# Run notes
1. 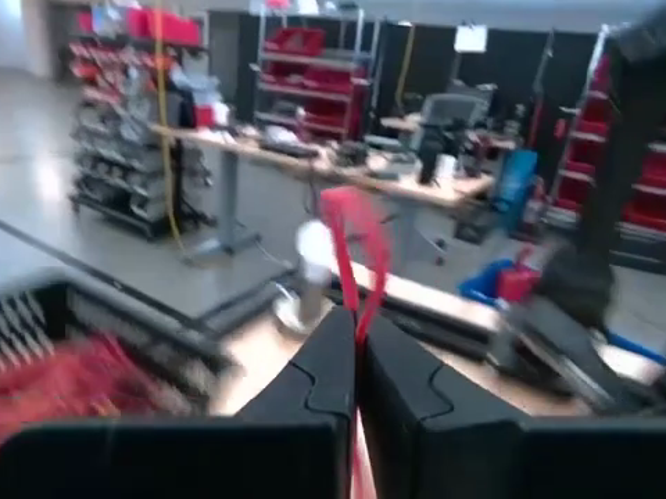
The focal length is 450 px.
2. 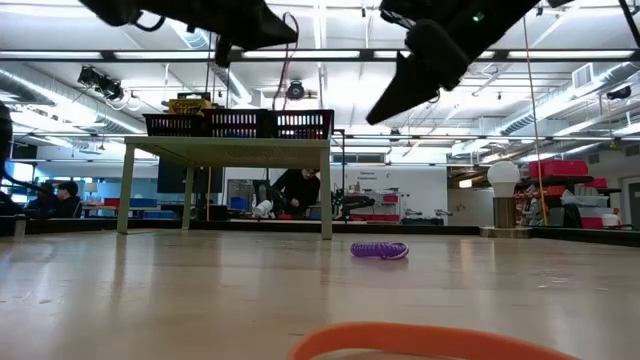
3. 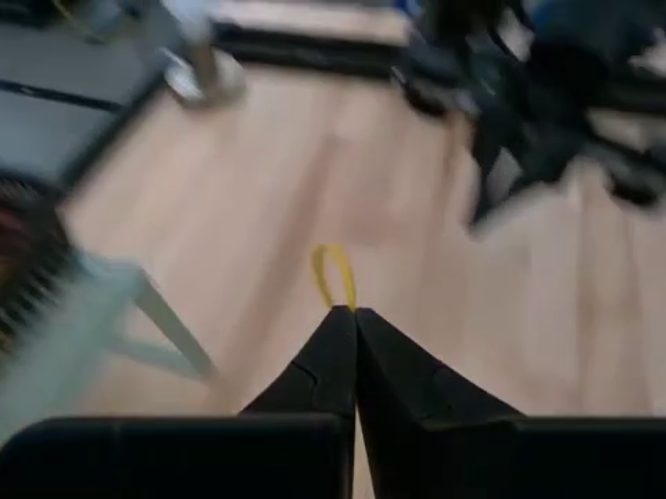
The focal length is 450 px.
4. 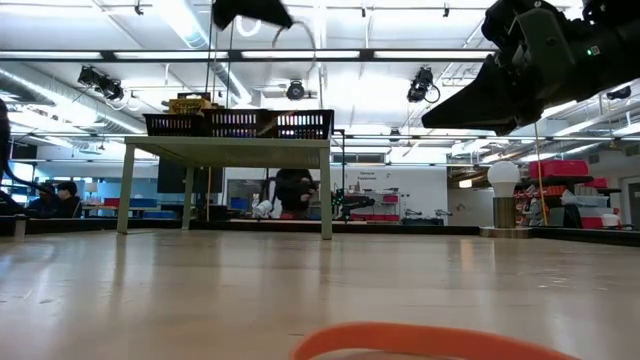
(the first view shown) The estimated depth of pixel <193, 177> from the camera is 3.3 m.
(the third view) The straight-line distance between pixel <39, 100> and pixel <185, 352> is 2.3 m.
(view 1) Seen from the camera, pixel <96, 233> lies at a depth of 2.9 m.
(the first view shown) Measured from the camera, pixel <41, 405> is 0.2 m away.
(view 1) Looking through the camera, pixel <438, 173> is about 2.0 m away.
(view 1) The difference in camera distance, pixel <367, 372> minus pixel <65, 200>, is -3.3 m.
